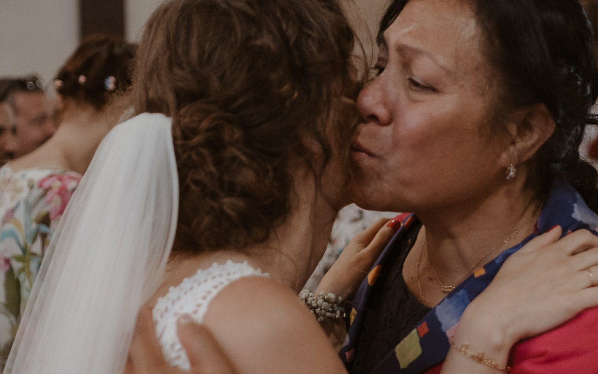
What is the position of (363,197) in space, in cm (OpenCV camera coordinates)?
(11, 2, 148)

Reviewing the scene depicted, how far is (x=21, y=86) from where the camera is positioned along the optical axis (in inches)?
181

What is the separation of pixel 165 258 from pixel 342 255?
2.54 feet

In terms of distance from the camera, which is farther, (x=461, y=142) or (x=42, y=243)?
(x=42, y=243)

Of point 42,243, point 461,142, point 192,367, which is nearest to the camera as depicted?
point 192,367

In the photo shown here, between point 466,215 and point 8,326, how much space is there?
192 centimetres

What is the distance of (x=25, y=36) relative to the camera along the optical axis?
16.3ft

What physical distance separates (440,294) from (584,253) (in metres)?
0.41

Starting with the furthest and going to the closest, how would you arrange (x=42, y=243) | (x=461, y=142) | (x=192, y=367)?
(x=42, y=243) > (x=461, y=142) > (x=192, y=367)

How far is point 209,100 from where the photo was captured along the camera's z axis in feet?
4.15

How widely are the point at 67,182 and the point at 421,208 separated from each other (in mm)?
1707

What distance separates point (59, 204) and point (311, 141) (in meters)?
1.77

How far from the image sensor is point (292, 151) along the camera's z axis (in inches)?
51.9

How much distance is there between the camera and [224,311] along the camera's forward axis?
118 centimetres

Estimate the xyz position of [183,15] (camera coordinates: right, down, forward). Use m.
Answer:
(-0.16, -0.24, 1.31)

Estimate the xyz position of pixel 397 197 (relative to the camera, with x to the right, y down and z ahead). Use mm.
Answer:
(165, 18, 1487)

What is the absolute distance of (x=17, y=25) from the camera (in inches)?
194

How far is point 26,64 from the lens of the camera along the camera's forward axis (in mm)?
4995

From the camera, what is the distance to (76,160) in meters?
3.15

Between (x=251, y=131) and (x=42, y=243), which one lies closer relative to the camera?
(x=251, y=131)

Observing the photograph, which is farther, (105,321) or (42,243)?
(42,243)

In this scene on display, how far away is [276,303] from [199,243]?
0.63 ft

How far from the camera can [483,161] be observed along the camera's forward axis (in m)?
1.49
